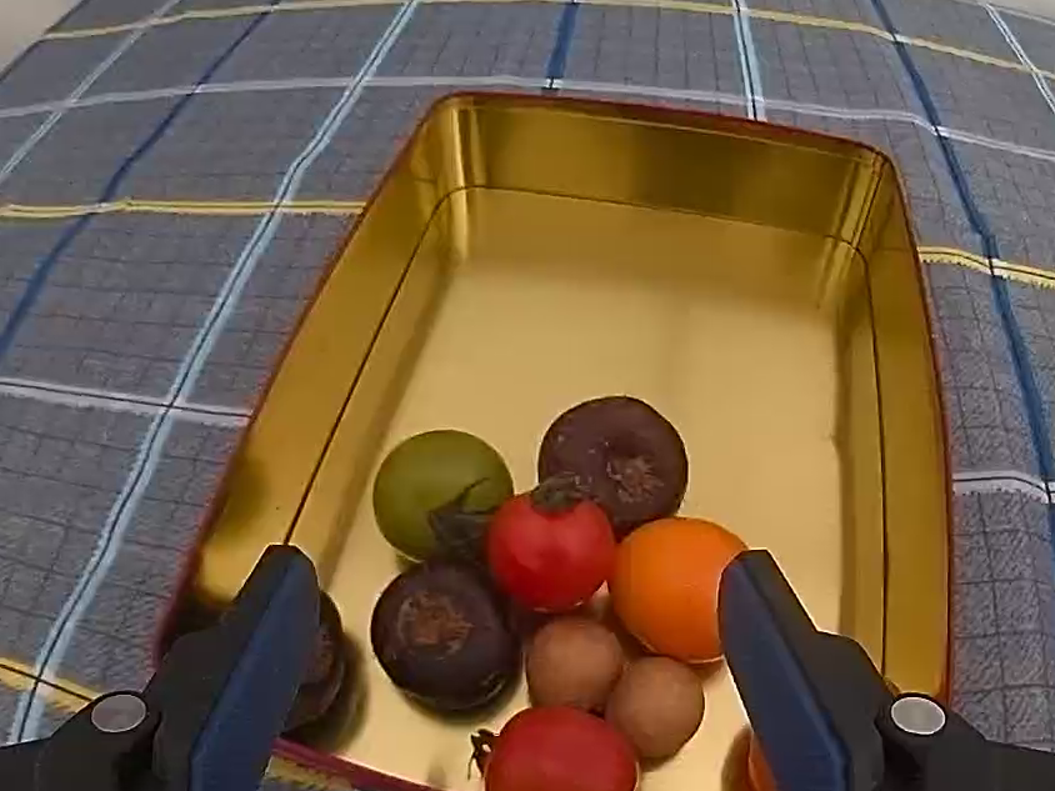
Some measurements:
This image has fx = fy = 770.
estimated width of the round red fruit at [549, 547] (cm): 3
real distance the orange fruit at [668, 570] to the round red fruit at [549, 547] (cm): 3
